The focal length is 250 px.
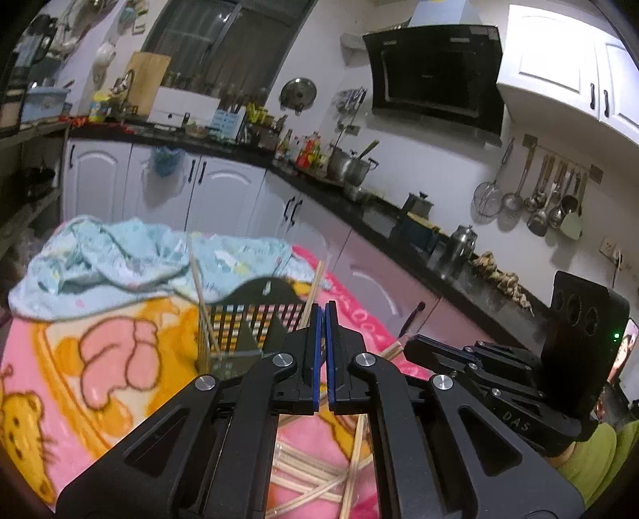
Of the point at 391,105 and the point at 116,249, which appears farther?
the point at 391,105

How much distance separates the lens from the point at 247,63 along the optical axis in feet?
4.799

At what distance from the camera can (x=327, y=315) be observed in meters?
0.110

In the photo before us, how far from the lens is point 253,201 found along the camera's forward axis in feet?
4.792

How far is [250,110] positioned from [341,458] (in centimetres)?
197.1

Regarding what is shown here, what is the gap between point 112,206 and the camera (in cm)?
98.3

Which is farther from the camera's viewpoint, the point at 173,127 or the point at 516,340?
the point at 173,127

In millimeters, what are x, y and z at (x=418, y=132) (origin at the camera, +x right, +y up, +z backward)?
(578, 709, -1231)

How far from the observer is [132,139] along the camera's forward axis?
88.5 centimetres

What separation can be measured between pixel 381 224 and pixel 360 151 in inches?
38.06

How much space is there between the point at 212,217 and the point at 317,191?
2.455 feet

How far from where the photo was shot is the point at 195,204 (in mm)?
1280

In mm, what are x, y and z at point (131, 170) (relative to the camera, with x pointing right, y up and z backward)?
(-990, 443, -966)

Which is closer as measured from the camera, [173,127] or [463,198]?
[463,198]

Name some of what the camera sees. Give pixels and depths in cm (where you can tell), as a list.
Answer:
- black counter [360,200]: 103.4 cm
- crumpled light-blue cloth [120,260]: 36.9 cm
- chopstick [314,292]
- black perforated utensil basket [248,319]: 31.6 cm

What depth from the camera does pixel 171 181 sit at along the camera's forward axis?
1.130m

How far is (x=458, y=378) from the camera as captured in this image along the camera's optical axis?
123 mm

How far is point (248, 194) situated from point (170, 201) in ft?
1.566
